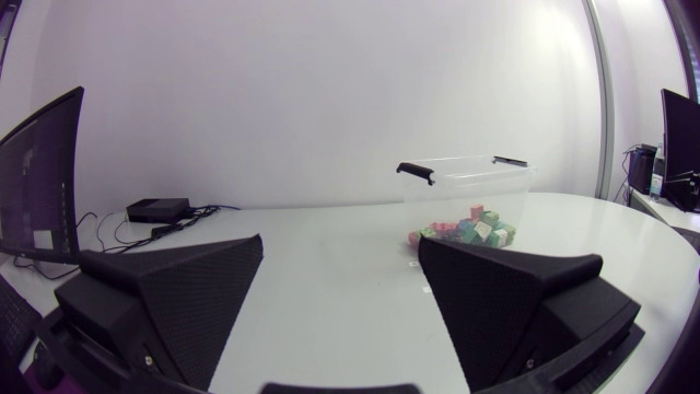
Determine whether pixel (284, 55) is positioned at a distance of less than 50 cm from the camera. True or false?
false
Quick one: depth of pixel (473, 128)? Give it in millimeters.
771 mm
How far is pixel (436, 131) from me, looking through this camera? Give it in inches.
30.4 in
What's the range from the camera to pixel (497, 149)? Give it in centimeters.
78.9 cm
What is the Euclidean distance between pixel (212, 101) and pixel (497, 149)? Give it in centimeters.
103.0 cm
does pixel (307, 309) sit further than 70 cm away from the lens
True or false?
false
